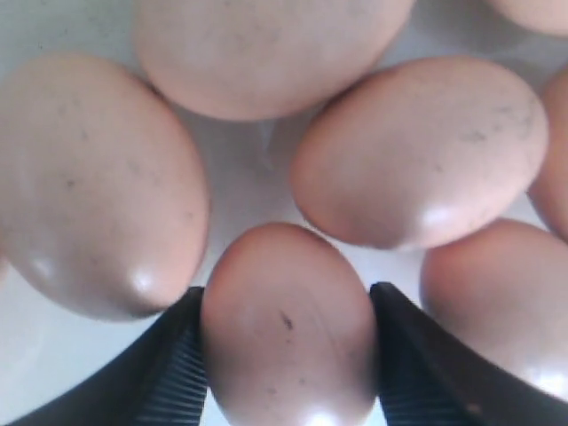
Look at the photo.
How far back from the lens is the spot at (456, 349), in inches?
3.2 inches
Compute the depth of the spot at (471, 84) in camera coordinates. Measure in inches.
3.2 inches
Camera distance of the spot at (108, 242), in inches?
3.1 inches
